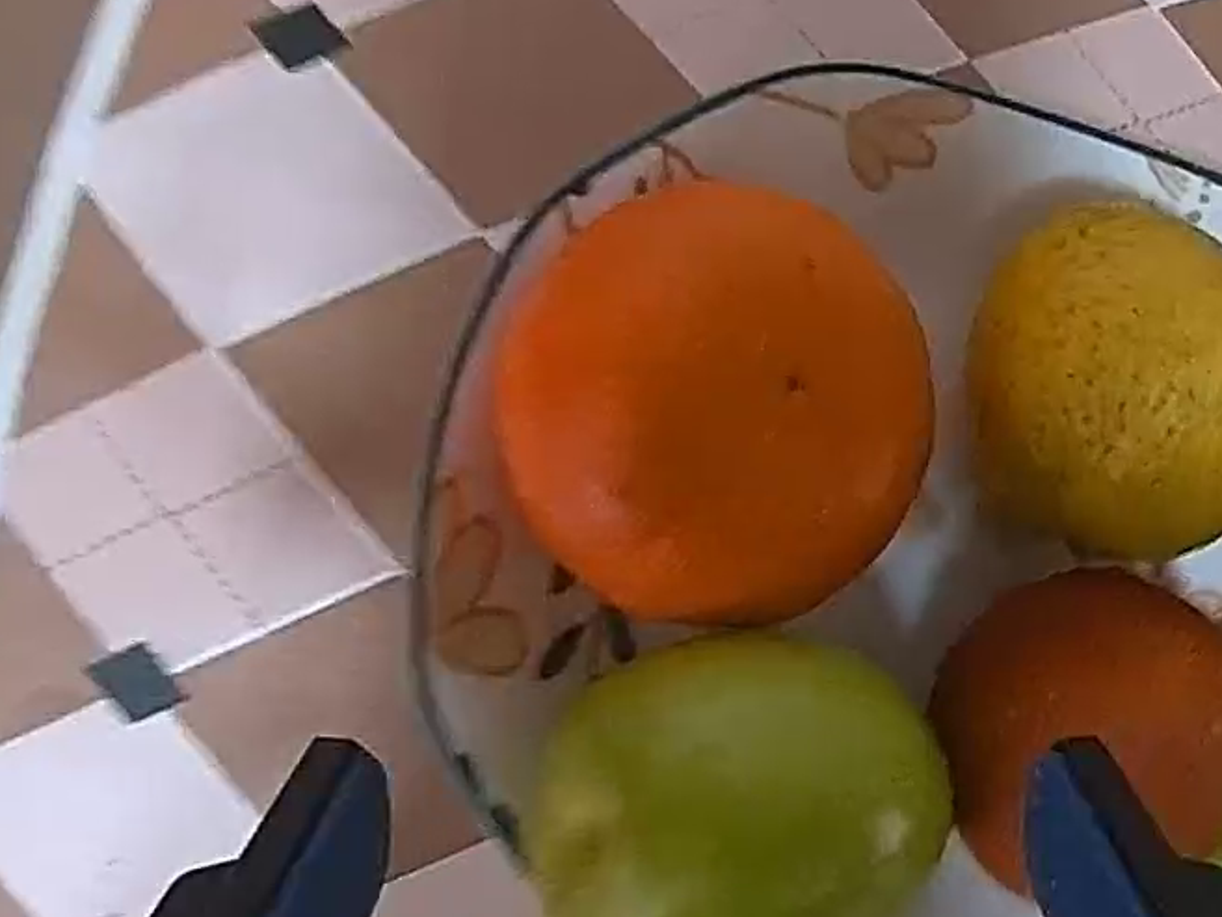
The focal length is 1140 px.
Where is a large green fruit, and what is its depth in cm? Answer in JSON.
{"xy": [746, 819], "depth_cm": 13.4}
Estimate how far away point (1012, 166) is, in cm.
19.1
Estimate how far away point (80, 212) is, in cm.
18.3
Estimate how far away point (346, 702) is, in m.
0.187
